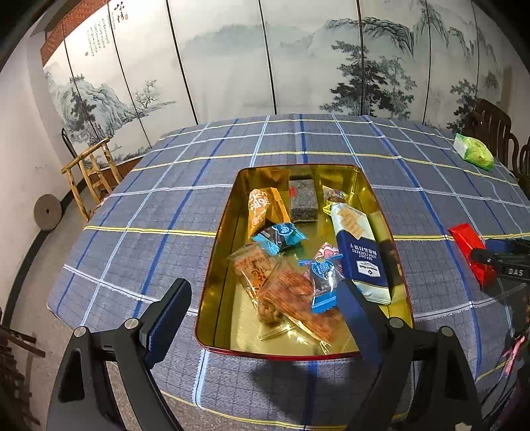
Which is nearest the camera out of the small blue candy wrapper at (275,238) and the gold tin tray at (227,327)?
The gold tin tray is the nearer one.

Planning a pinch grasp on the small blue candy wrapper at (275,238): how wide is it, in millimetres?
roughly 30 millimetres

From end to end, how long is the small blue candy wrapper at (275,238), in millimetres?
My estimate is 44 millimetres.

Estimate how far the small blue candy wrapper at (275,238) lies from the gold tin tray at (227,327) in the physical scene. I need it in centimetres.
Estimated: 11 centimetres.

